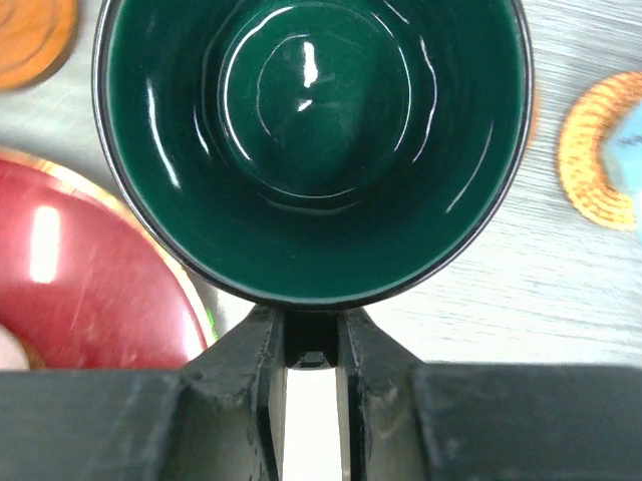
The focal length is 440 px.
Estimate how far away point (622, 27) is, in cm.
29.3
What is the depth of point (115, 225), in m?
0.274
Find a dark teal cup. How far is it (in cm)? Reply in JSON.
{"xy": [313, 122], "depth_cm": 14.0}
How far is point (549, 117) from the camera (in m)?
0.296
